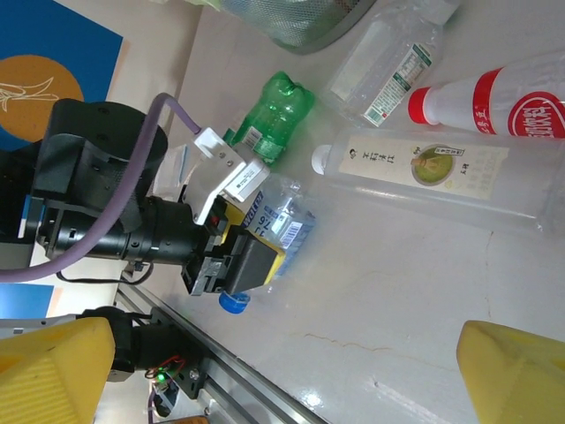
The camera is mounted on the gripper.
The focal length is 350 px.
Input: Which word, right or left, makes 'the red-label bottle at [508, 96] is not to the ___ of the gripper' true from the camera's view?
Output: left
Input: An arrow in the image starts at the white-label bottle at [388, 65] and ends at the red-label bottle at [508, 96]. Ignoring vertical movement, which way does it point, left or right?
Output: right
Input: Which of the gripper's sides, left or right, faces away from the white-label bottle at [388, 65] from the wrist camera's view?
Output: left
